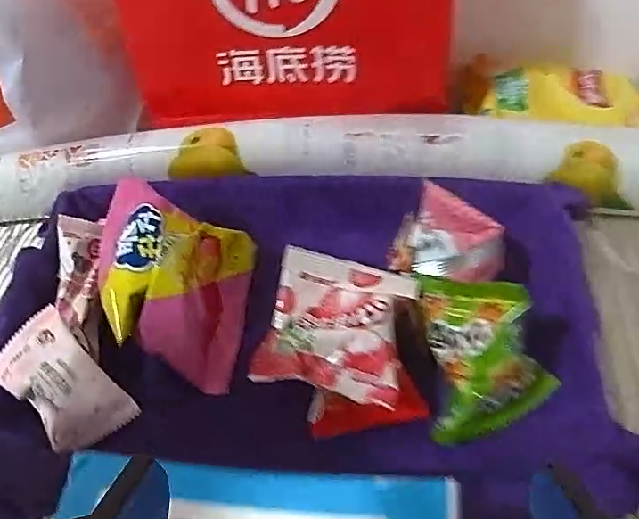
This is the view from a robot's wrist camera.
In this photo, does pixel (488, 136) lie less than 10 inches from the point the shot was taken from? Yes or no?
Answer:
No.
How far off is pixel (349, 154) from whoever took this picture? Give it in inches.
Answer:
Approx. 13 inches.
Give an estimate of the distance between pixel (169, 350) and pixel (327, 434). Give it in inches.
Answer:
Approx. 4 inches.
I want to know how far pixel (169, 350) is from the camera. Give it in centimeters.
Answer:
Approx. 27 centimeters.
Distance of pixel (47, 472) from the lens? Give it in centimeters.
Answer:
Approx. 22 centimeters.
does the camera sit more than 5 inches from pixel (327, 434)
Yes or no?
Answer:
Yes.
